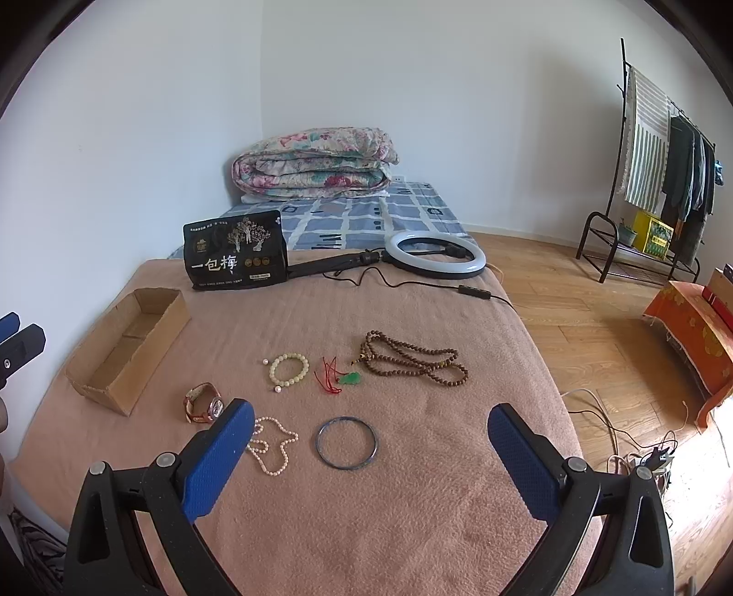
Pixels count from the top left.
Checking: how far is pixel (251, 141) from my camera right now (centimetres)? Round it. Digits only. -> 132
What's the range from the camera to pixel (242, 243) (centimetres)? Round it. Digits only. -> 55
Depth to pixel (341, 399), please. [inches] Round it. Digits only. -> 14
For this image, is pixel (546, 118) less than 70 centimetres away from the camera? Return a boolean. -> false
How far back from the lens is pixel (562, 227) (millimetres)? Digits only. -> 1653
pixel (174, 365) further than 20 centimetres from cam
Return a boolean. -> true
